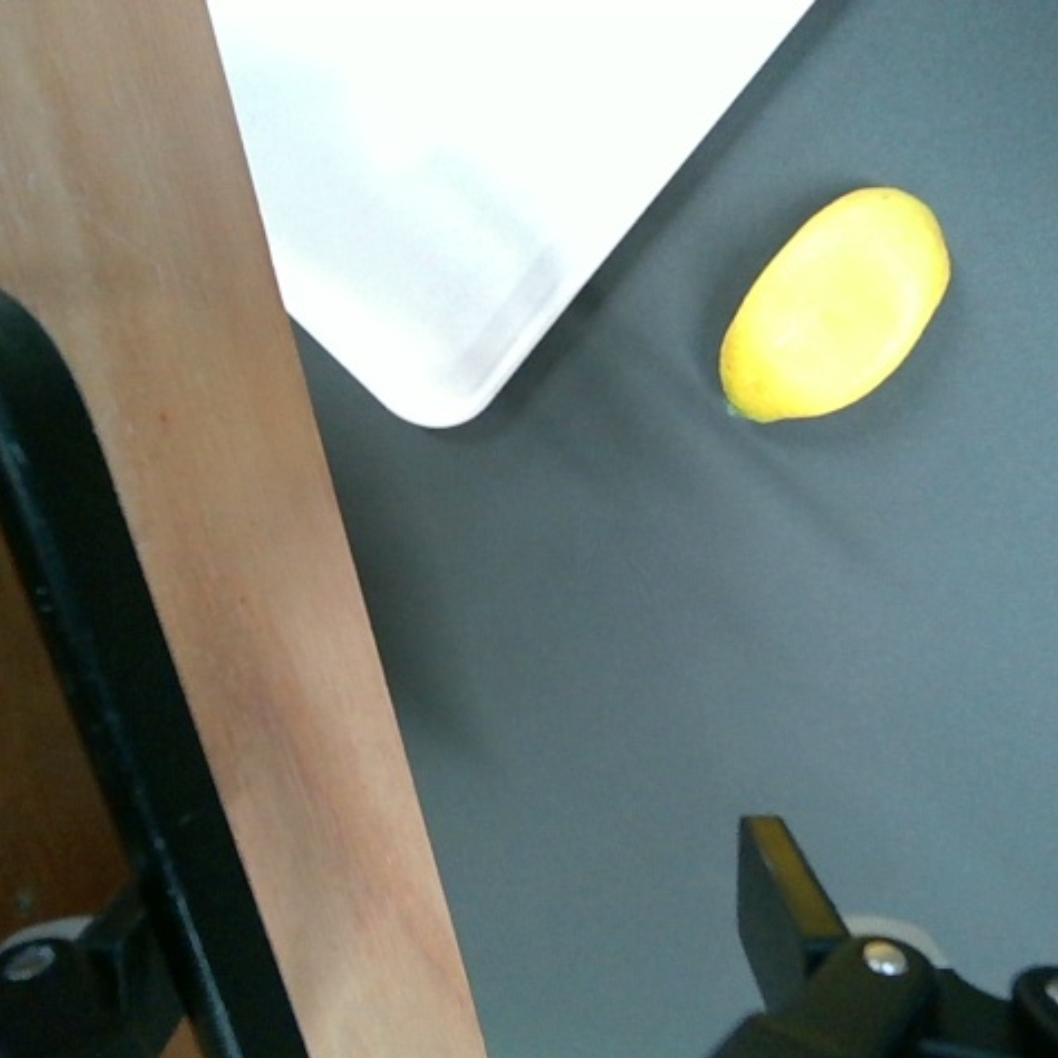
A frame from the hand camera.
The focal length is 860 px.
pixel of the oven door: not in this picture
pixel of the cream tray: <476, 157>
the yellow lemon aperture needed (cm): 5.4
